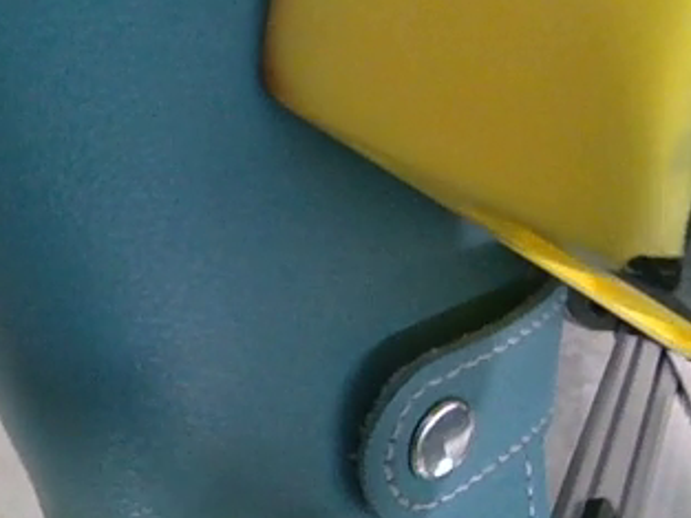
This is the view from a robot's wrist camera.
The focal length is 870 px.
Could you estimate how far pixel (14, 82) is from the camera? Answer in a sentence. Relative to the camera, pixel (14, 82) sits at a depth of 6.7 cm.
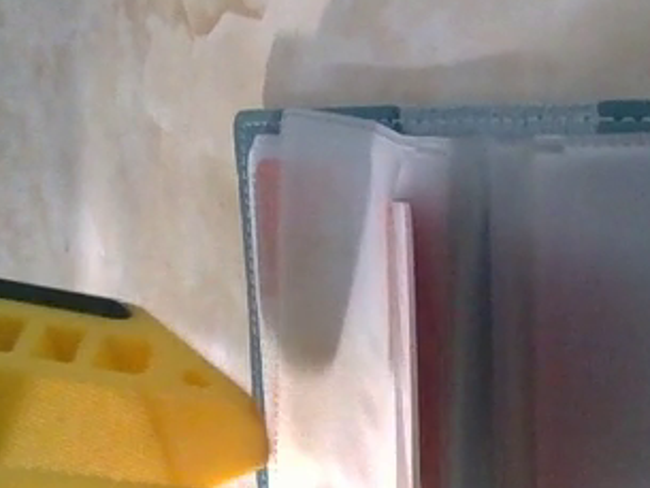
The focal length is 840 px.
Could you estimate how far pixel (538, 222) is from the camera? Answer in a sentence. Relative to the camera, pixel (538, 222) sits at a depth of 11.2 cm.
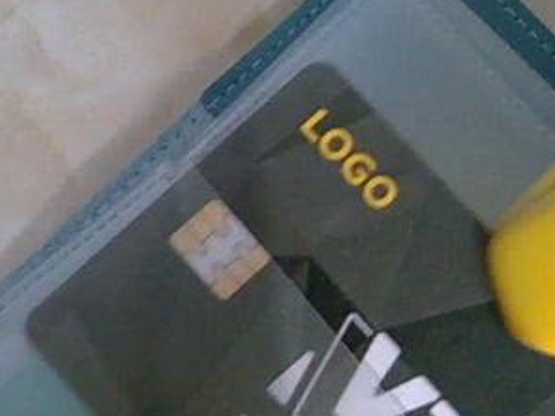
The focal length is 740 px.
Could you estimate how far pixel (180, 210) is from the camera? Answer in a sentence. Relative to the camera, pixel (180, 210) sits at a depth of 10.6 cm.
